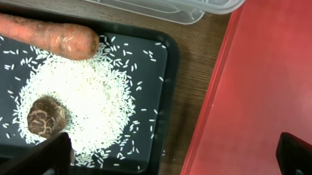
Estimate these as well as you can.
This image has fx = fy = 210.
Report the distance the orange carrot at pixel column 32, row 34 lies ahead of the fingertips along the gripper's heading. Counting only the direction the gripper points, the orange carrot at pixel column 32, row 34 is ahead of the jaw tips by 128mm.
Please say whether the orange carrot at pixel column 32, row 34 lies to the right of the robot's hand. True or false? false
